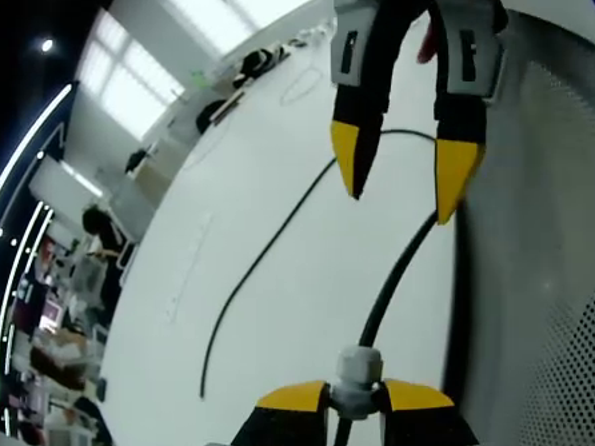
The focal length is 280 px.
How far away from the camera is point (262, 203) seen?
0.582 m

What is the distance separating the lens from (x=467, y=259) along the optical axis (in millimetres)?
263

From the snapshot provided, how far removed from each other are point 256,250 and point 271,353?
195mm

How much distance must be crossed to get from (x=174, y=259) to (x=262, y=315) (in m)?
0.447

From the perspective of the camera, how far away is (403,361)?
0.247 metres

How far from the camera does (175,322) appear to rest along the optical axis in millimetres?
569

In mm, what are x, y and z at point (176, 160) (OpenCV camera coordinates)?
(-1466, -757, 3138)

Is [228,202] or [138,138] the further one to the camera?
[138,138]

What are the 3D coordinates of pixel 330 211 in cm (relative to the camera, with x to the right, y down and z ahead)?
(5.0, -1.8, 43.9)

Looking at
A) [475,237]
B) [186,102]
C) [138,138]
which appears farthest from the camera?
[138,138]

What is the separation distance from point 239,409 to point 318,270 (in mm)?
237

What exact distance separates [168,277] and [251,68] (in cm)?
119.4

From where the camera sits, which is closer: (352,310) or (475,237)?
(475,237)

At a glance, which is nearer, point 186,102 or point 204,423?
point 204,423

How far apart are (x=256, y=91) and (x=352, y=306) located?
3.898ft

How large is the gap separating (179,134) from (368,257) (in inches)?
60.62

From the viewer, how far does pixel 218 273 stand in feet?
1.799

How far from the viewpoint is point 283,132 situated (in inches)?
28.56

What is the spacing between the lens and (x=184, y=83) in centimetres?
263.5

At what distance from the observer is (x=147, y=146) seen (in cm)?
364.1

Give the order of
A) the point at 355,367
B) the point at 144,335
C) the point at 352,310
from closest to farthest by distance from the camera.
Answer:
the point at 355,367 → the point at 352,310 → the point at 144,335

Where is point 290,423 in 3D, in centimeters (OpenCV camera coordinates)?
(-0.5, 5.9, 6.9)

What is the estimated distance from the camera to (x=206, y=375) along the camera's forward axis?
16.48 inches
